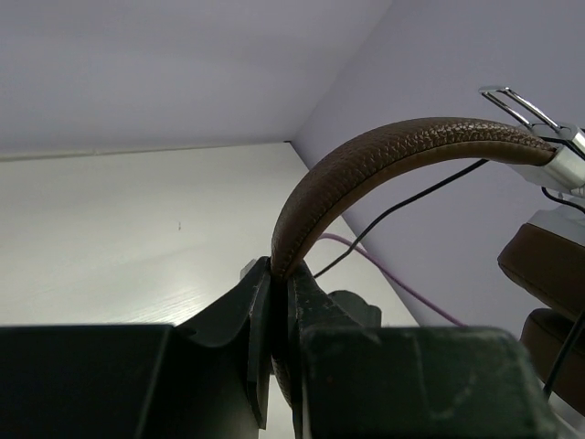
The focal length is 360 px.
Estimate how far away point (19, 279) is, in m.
0.488
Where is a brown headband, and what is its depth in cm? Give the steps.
Position in the image: (390, 150)
Edge pixels: (275, 228), (507, 125)
Span in the image = sqrt((507 - 275)**2 + (228 - 125)**2) = 254 px
Physical span ~ 8.3 cm
Depth = focal length * physical span / span in the image = 360 * 8.3 / 254 = 11.8 cm
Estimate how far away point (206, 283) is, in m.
0.640
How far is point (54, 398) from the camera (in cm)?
3.1
